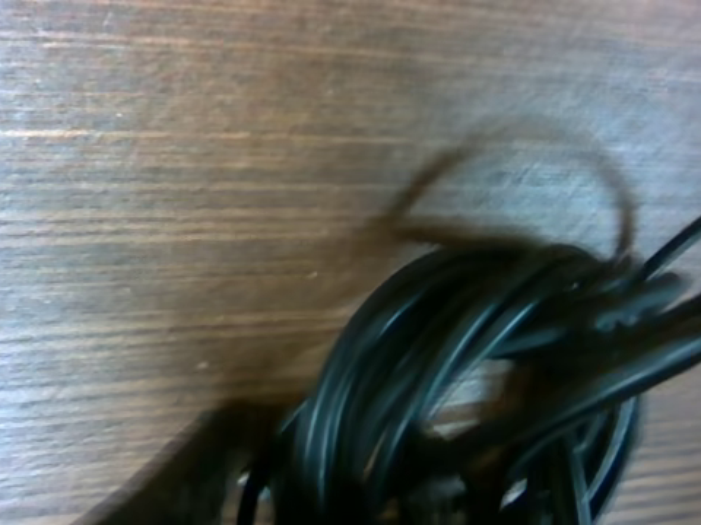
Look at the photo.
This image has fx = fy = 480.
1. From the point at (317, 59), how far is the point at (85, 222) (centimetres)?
5.0
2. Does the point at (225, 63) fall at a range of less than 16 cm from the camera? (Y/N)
Y.
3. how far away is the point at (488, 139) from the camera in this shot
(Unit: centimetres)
9.6
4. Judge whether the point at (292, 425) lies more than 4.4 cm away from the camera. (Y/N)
Y.
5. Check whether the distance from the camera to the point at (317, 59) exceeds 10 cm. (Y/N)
N.
